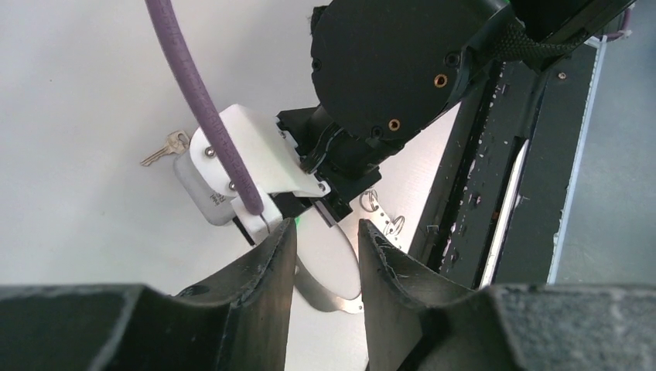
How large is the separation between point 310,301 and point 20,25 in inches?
16.60

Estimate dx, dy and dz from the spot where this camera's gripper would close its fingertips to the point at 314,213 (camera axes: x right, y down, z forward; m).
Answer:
(-0.014, 0.010, 0.197)

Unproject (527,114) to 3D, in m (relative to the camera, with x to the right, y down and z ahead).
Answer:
(0.245, -0.090, 0.408)

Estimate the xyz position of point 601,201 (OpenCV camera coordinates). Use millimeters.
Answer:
(324, 17, 392)

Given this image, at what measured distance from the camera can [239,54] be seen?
0.38 meters

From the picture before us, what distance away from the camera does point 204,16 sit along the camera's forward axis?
0.38 metres

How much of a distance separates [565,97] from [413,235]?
10.92 inches

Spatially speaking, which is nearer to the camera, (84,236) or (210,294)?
(210,294)

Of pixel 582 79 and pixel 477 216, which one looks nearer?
pixel 477 216

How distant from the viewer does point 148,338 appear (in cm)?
3.5

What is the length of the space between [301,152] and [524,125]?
0.33 metres

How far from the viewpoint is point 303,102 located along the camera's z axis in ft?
1.23

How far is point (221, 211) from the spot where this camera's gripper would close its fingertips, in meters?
0.05

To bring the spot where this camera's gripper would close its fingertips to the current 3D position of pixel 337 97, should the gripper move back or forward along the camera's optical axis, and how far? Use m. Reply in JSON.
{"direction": "back", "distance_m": 0.021}

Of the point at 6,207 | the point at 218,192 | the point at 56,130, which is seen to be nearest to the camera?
the point at 218,192

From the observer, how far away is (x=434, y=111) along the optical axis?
0.379 ft

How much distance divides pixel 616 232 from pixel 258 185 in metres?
0.44

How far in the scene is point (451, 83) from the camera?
11.0 cm

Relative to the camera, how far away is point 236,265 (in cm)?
9.3

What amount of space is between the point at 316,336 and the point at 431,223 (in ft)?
0.55

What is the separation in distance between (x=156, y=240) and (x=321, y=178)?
20.7 centimetres

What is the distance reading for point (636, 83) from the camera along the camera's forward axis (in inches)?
17.49

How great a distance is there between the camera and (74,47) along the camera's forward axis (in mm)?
354

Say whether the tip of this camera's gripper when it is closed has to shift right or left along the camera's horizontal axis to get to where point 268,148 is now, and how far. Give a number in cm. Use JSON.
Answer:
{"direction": "left", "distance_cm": 2.9}

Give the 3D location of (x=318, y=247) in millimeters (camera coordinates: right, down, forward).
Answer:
(-12, 62, 339)

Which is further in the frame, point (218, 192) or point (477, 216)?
point (477, 216)

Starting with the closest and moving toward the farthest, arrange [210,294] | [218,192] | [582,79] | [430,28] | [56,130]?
1. [210,294]
2. [430,28]
3. [218,192]
4. [56,130]
5. [582,79]
